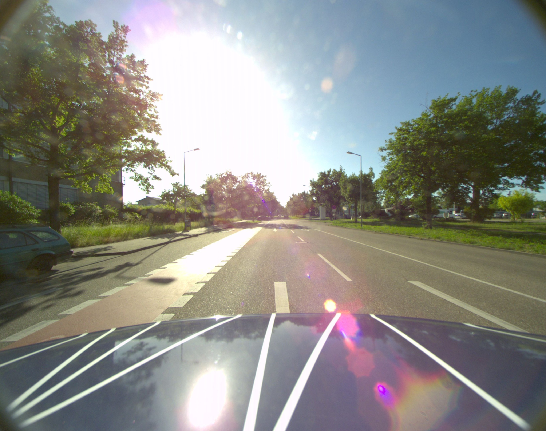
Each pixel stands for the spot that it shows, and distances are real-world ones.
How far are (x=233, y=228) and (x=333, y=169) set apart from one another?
2512cm

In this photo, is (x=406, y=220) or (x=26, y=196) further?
(x=406, y=220)

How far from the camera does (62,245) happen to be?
6.19 metres

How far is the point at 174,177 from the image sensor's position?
1561 cm

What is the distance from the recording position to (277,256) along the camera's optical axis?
25.6ft

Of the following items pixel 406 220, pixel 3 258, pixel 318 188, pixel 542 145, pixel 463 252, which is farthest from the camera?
pixel 318 188

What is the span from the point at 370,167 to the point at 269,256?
2436 centimetres

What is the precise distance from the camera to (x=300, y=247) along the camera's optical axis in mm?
9456

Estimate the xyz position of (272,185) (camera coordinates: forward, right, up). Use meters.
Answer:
(39.80, -0.40, 6.60)

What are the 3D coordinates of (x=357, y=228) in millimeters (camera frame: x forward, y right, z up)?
(20991, 9121, -1222)

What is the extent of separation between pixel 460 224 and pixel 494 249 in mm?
15341

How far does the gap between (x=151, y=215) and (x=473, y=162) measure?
1230 inches

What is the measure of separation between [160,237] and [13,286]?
10.1 meters

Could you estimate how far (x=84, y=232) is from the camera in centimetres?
1148

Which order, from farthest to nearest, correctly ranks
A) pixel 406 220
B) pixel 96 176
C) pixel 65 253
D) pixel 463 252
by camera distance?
pixel 406 220, pixel 96 176, pixel 463 252, pixel 65 253

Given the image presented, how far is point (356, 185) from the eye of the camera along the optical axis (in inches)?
1055

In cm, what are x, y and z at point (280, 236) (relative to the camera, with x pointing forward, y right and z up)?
(1463, 49, -142)

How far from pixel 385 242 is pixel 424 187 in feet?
17.7

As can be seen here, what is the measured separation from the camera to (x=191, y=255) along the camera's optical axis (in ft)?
27.6

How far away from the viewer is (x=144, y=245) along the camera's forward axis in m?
11.2

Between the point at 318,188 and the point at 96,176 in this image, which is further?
the point at 318,188

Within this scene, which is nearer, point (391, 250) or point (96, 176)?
point (391, 250)

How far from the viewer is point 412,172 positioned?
13.8 m
